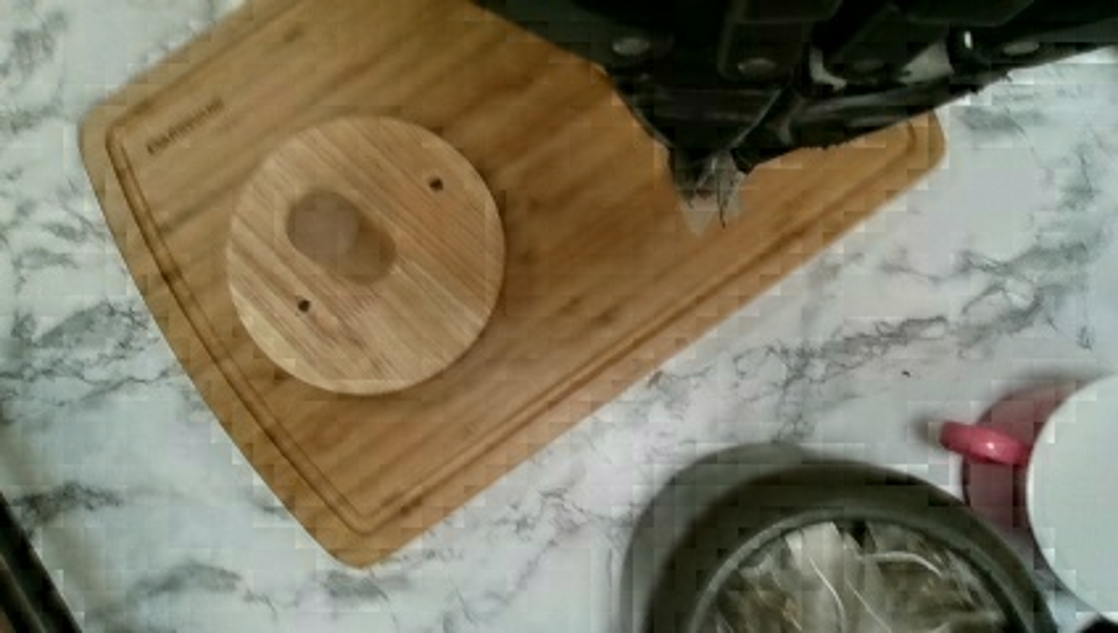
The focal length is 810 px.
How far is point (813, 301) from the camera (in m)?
0.451
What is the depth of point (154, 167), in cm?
45.3
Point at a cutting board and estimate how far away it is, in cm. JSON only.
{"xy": [618, 286], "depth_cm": 44.1}
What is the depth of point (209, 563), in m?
0.444
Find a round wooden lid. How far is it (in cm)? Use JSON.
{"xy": [367, 249], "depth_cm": 37.5}
